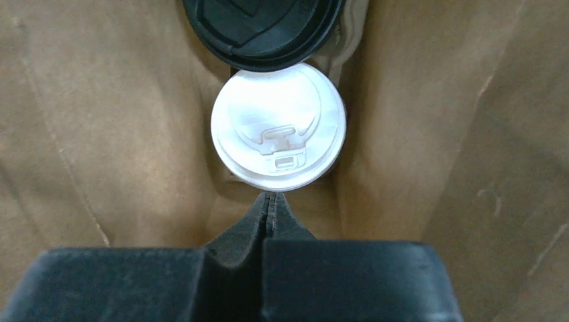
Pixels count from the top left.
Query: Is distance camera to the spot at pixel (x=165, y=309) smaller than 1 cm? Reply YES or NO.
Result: NO
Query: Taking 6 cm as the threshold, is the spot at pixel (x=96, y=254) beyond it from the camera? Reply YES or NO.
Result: NO
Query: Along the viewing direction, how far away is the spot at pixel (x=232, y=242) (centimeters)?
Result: 8.2
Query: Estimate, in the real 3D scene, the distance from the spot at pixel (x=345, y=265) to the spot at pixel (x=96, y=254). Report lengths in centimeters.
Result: 2.8
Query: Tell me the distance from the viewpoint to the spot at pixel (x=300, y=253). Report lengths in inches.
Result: 1.3
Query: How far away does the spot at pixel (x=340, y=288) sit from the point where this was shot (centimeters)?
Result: 3.0
